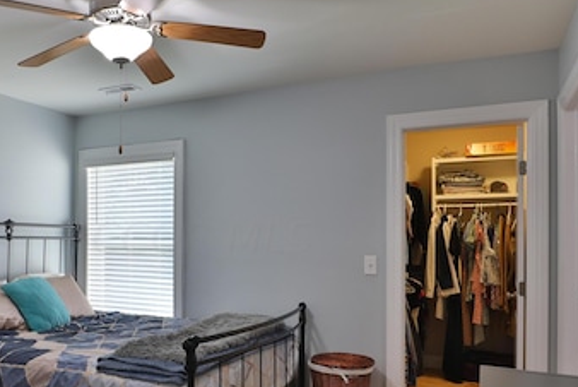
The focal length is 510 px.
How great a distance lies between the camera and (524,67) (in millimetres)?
3400

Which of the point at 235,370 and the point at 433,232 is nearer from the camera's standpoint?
the point at 235,370

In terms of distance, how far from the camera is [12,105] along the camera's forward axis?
3849 mm

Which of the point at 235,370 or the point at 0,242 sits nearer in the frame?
the point at 235,370

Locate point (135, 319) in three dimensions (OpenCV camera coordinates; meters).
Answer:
(-1.17, 0.96, 3.70)

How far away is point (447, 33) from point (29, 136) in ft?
10.3

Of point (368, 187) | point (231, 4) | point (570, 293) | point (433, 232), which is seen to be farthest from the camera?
point (433, 232)

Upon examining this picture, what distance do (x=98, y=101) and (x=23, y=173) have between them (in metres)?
0.85

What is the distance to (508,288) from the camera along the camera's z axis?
504 centimetres

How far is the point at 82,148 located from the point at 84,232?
0.76 metres

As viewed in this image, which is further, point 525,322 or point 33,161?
point 33,161

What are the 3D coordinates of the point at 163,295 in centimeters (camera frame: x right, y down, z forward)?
(-106, 86, 413)

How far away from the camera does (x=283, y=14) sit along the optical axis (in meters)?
2.67

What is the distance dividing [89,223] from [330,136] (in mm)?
2289

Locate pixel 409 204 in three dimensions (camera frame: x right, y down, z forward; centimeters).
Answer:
(111, 13, 520)

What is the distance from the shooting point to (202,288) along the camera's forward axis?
3944 millimetres

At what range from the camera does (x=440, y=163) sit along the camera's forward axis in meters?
5.47

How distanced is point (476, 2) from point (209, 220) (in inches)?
88.5

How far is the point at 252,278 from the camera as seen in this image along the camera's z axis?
3.80 m

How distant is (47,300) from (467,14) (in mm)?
3054

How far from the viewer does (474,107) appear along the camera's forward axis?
11.3 ft

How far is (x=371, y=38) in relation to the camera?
3.06 meters

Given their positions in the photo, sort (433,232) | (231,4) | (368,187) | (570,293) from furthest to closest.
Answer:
(433,232) → (368,187) → (570,293) → (231,4)
